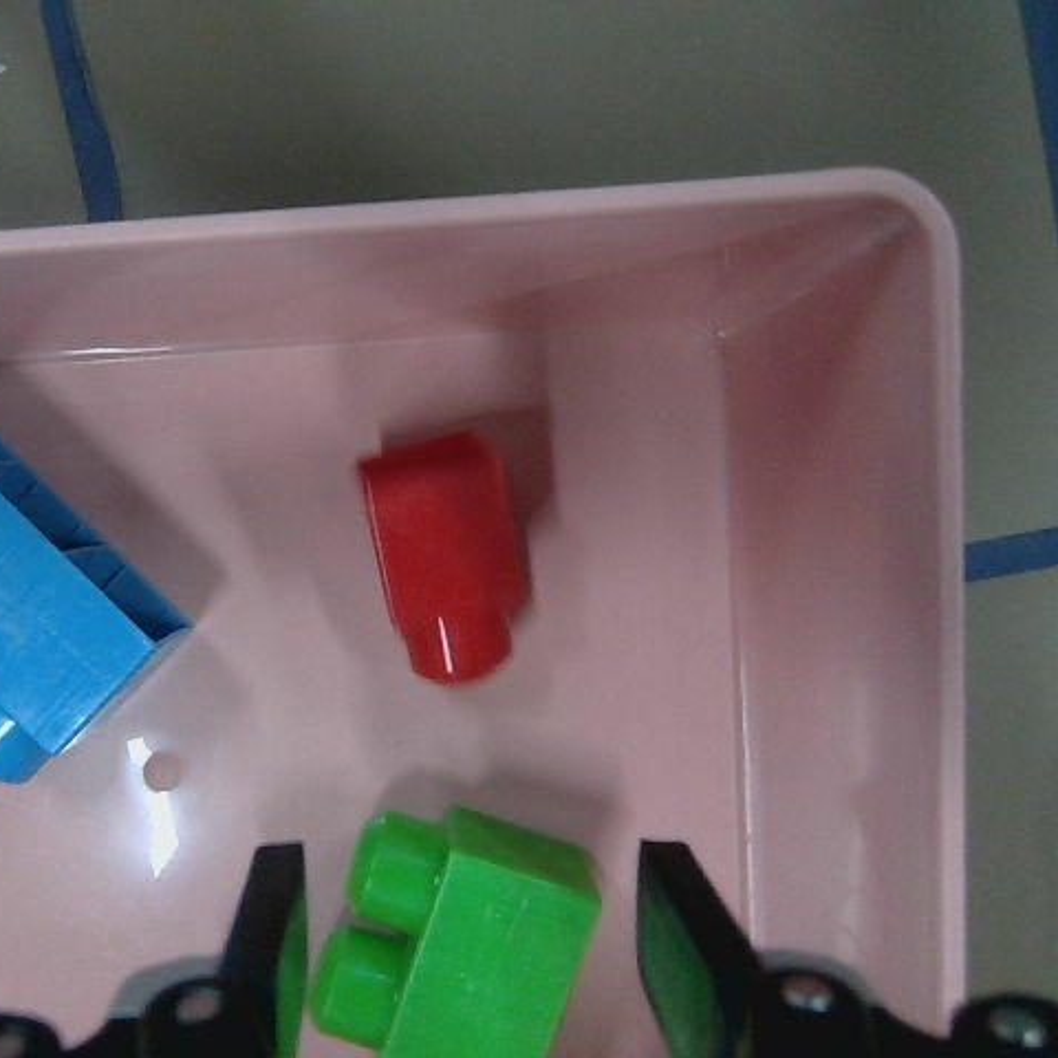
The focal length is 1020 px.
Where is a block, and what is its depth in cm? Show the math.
Location: (486, 904)
Edge pixels: (353, 908), (572, 983)
Apparent size = √((572 − 353)² + (983 − 908)²) = 231 px
True size ≈ 5.6 cm
Depth = focal length × true size ÷ apparent size = 1020 × 5.6 ÷ 231 = 24.7 cm
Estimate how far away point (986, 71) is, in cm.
25.7
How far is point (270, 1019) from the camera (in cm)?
11.4
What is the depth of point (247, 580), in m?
0.27
